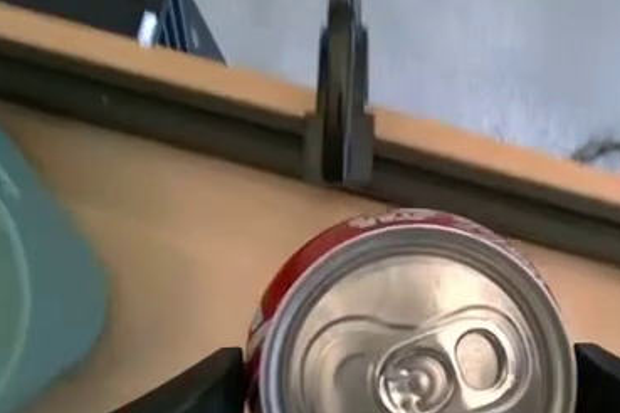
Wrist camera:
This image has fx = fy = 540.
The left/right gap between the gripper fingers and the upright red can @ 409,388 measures 0.2 cm to the left.
